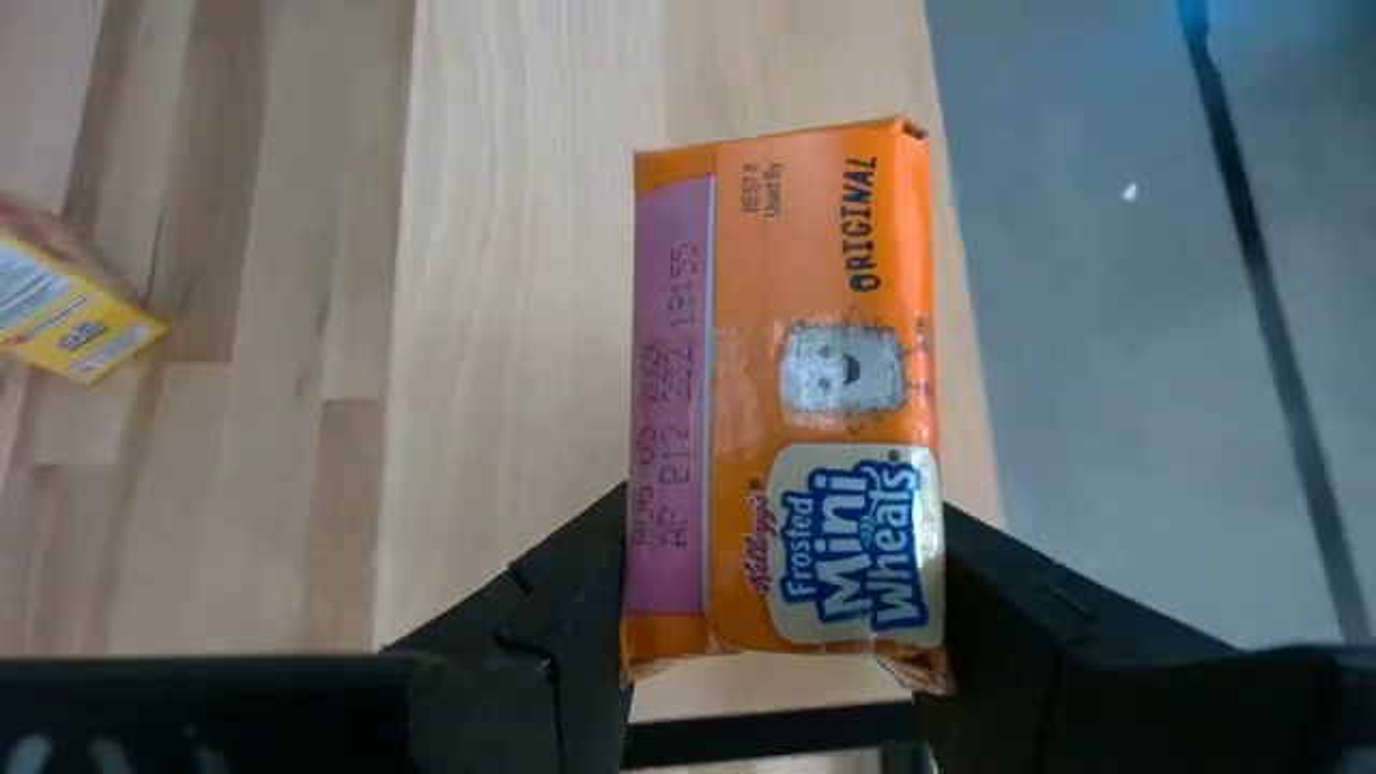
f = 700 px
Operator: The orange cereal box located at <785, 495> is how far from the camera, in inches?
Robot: 3.2 inches
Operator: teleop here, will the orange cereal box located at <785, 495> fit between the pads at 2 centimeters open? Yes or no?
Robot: no
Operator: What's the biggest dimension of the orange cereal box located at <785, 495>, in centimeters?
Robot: 6.3 centimeters
